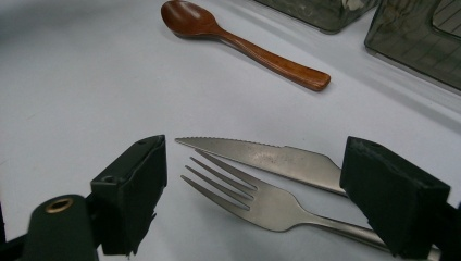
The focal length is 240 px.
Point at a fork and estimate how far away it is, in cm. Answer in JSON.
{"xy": [273, 210], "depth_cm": 12.3}
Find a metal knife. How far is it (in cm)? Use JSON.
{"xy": [304, 165], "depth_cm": 13.5}
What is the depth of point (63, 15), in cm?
30.3
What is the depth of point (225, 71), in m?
0.194
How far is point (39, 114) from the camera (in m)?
0.194
